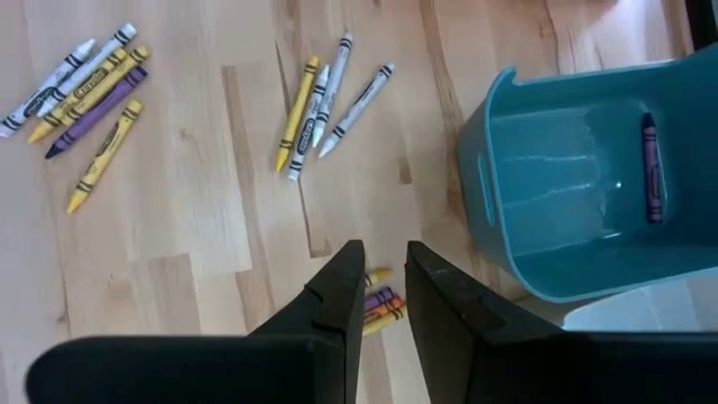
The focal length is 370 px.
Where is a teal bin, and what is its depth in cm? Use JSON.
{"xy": [506, 247], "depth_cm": 21.3}
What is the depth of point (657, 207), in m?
0.298
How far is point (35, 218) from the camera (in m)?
0.257
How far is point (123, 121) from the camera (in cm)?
26.1
